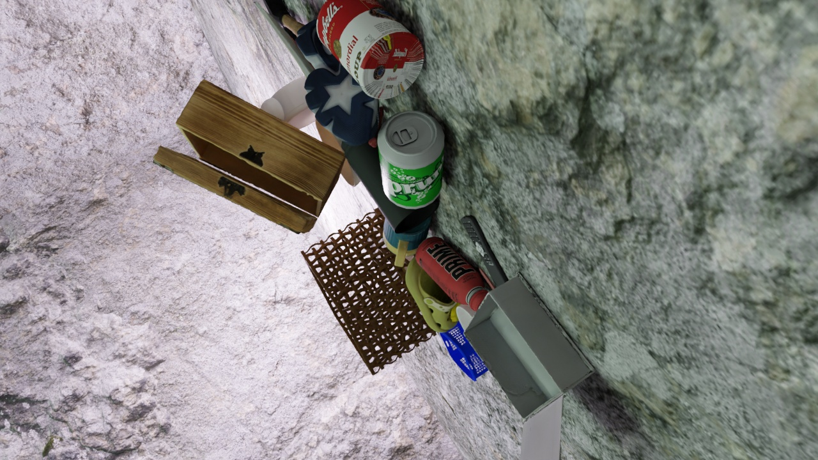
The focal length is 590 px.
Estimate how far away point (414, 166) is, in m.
0.77
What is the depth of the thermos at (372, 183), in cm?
97.4
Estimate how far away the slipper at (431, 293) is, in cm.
113.5
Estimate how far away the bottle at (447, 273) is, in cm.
97.4
